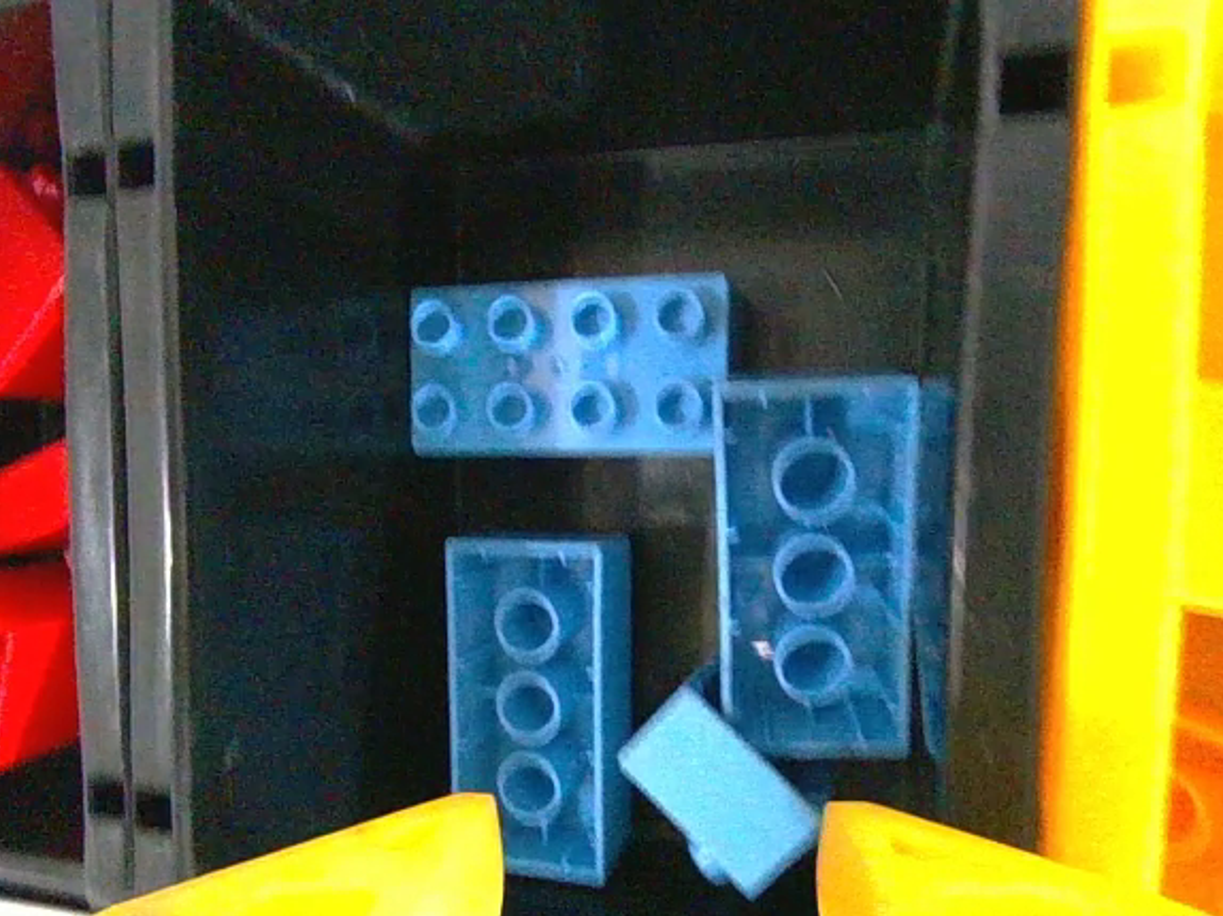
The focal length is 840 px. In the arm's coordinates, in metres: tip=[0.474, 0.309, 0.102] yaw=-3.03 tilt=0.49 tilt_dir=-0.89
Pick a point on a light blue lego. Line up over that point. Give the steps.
Light blue lego: at (744, 821)
Where the gripper would land: (741, 731)
Error right in the picture ≈ 0.000 m
Error up in the picture ≈ -0.014 m
Picture right, in the arm's axes = (cos(yaw), sin(yaw)) = (cos(-3.03), sin(-3.03)) = (-0.994, -0.111)
Picture up, in the arm's axes = (-sin(yaw), cos(yaw)) = (0.111, -0.994)
Move = error right × picture right + error up × picture up = 0.000 × (-0.994, -0.111) + (-0.014) × (0.111, -0.994) = (-0.002, 0.014) m
Goal = tip + move = (0.474, 0.309) + (-0.002, 0.014) = (0.472, 0.323) m
Length of the move = √((-0.002)² + 0.014²) = 0.014 m
Lined up before moving (within 0.02 m)? 0.014 < 0.02, so yes
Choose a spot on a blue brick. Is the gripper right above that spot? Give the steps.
Blue brick: at (814, 452)
Where the gripper would land: (741, 731)
Error right in the picture ≈ 0.011 m
Error up in the picture ≈ 0.046 m
Picture right, in the arm's axes = (cos(yaw), sin(yaw)) = (cos(-3.03), sin(-3.03)) = (-0.994, -0.111)
Picture up, in the arm's axes = (-sin(yaw), cos(yaw)) = (0.111, -0.994)
Move = error right × picture right + error up × picture up = 0.011 × (-0.994, -0.111) + 0.046 × (0.111, -0.994) = (-0.006, -0.047) m
Goal = tip + move = (0.474, 0.309) + (-0.006, -0.047) = (0.468, 0.262) m
Length of the move = √((-0.006)² + (-0.047)²) = 0.047 m
Lined up (within 0.02 m)? 0.047 ≥ 0.02, so no
